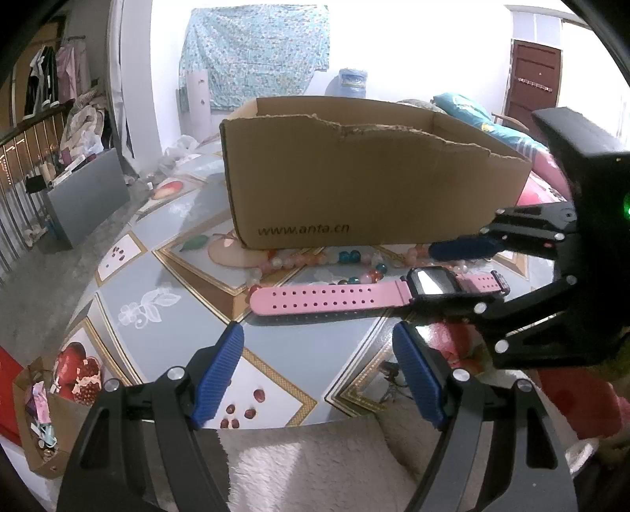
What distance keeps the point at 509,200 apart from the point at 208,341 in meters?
0.32

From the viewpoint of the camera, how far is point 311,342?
15.6 cm

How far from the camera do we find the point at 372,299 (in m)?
0.17

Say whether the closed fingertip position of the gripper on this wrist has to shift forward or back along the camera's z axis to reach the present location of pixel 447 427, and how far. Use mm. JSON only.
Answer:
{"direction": "back", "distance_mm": 78}

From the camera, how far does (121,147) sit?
1.29 meters

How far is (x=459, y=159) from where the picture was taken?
0.17m

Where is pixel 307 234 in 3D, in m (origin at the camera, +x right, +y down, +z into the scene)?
(-0.007, -0.027, 0.213)

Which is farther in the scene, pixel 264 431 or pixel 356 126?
pixel 356 126

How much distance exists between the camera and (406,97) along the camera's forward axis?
1.84 m

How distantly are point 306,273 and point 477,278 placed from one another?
0.15 meters

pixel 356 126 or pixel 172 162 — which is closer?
pixel 356 126

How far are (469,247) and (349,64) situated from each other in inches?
90.70

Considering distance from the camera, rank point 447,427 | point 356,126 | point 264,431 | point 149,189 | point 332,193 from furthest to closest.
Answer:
1. point 149,189
2. point 332,193
3. point 356,126
4. point 264,431
5. point 447,427

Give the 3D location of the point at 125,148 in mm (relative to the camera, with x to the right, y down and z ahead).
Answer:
(-1511, -930, 1323)

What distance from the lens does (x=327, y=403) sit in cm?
13.0

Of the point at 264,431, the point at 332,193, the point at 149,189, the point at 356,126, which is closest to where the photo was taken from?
the point at 264,431

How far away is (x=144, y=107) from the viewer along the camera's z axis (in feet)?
3.87

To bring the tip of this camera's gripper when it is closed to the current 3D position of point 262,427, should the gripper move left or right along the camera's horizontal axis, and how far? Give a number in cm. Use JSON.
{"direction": "left", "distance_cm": 3.1}

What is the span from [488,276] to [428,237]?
2.93 inches

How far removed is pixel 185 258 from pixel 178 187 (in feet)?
0.58

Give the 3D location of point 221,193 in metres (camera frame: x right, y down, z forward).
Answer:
(-0.126, -0.096, 0.298)

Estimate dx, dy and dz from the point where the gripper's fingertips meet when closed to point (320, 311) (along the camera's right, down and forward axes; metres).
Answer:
(0.004, -0.003, 0.034)

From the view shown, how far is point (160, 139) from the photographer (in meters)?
1.41

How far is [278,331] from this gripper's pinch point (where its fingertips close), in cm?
4.1

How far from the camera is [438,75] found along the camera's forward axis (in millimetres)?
1671

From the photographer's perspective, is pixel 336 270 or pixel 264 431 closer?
pixel 264 431

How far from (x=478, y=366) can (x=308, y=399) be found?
129 mm
